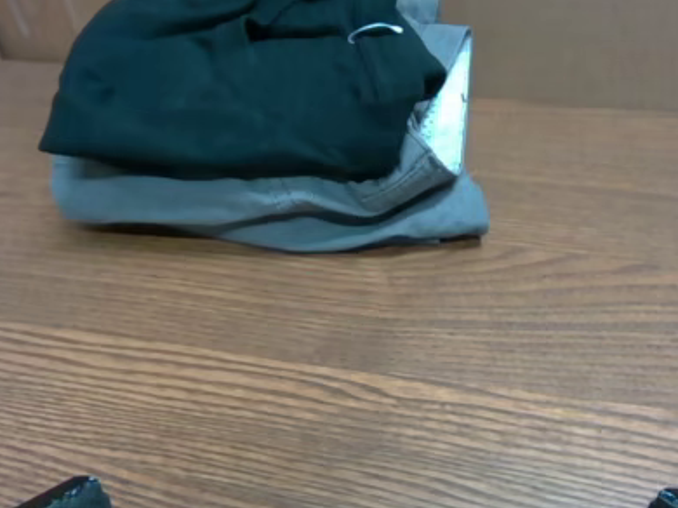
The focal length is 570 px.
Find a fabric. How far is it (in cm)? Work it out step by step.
Position in the image: (218, 86)
Edge pixels: (59, 87), (438, 87)
Apparent size = 438 - 59 = 379 px
True size ~ 21.6 cm
Depth = focal length * true size / apparent size = 570 * 21.6 / 379 = 32.5 cm
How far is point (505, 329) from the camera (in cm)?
30.4
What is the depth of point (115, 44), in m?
0.34
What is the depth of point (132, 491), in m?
0.23
